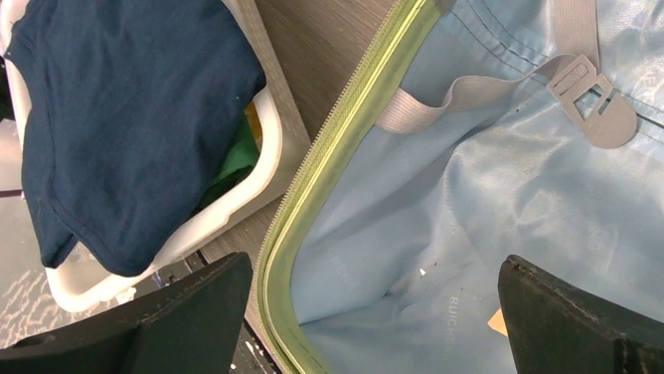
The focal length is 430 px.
> Which side edge of the image, right or left, would the navy cloth located at (131, 55) reach first if pushed sideways along the shortest route out? Return JSON.
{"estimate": "left"}
> Using clock directions with 12 straight ahead, is the luggage located at (620, 176) nearer 3 o'clock or 9 o'clock for someone in front of the camera facing it? Return JSON.
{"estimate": "9 o'clock"}
